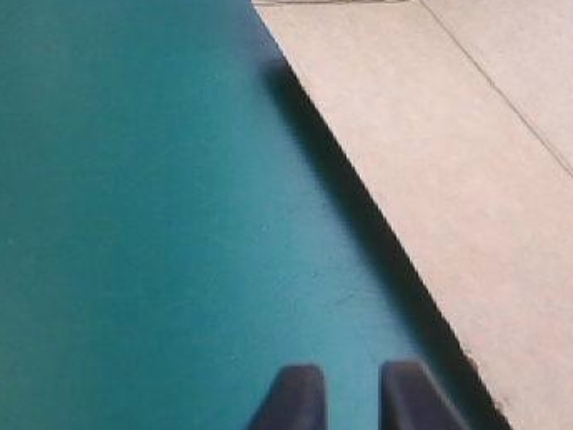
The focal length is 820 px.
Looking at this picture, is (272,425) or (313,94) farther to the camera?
(313,94)

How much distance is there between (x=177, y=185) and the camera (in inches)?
14.14

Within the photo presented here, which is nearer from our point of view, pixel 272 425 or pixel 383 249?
pixel 272 425

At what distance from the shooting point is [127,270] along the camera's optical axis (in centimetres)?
32.9

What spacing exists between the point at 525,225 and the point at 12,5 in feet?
0.97

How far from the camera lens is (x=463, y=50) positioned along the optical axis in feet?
1.35

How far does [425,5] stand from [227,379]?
0.794 feet

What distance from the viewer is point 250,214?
346mm

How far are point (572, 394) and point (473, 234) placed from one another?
0.246 ft

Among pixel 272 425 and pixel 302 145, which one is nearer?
pixel 272 425

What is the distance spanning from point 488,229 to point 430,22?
5.86 inches

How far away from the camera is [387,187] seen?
1.083 feet

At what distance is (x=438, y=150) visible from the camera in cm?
35.2

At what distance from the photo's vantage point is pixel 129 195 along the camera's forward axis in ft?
1.17

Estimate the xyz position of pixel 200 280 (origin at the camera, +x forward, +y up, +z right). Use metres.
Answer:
(0.324, -0.026, -0.033)

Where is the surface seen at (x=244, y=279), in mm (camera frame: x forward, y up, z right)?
(324, -25, -16)

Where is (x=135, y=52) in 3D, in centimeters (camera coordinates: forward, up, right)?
(42.3, 8.2, -7.6)

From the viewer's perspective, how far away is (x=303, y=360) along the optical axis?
29.7 cm

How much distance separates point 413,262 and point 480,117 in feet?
0.34

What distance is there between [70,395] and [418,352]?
0.404 ft

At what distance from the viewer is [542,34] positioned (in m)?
0.41
